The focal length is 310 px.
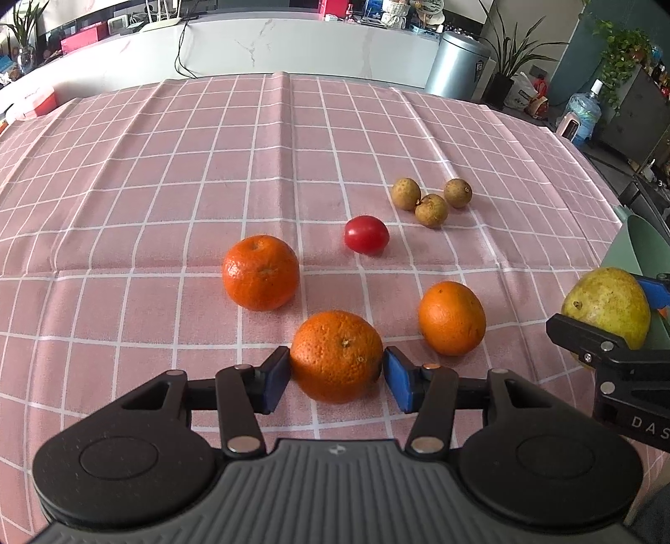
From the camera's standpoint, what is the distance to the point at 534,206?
0.302 m

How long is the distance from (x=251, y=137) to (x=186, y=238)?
0.139m

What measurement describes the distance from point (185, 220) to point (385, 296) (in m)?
0.154

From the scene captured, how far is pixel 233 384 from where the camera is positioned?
8.8cm

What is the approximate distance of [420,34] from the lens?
1.231m

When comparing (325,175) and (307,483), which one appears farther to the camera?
(325,175)

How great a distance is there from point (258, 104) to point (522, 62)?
190.5 cm

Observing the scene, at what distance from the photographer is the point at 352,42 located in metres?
1.216

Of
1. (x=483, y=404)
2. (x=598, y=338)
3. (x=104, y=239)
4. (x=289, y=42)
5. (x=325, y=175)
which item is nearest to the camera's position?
(x=483, y=404)

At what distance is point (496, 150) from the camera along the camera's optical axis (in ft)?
1.175

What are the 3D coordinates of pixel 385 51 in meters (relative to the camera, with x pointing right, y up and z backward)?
(0.245, 1.165, -1.271)

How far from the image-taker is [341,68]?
52.41 inches

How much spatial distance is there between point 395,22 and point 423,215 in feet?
5.420

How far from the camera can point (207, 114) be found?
29.6 cm

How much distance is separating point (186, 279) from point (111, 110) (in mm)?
330

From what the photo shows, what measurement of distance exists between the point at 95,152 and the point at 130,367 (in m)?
0.256

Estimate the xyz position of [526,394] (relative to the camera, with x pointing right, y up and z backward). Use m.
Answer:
(0.057, -0.035, -0.078)

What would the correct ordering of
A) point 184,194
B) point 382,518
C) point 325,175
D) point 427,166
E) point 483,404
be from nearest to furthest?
point 382,518 < point 483,404 < point 184,194 < point 325,175 < point 427,166

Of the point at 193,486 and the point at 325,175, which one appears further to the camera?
the point at 325,175

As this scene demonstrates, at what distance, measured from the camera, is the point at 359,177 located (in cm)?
26.6

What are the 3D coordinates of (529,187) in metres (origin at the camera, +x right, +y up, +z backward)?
(0.240, 0.115, -0.324)

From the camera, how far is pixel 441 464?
54 millimetres

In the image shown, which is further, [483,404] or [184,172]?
[184,172]
